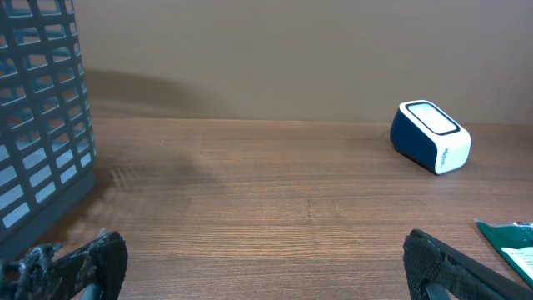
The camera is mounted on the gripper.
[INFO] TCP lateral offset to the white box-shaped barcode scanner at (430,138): 263 mm to the right
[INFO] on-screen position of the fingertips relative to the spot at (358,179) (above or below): Below
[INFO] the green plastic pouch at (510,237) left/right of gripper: Right
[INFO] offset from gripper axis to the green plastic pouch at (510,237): 300 mm to the right, 168 mm down
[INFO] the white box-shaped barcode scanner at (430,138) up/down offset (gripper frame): 101 mm down
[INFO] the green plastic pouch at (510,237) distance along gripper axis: 180 mm
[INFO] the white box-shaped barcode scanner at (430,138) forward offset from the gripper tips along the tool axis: 328 mm
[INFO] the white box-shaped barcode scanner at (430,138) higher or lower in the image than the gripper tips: Higher
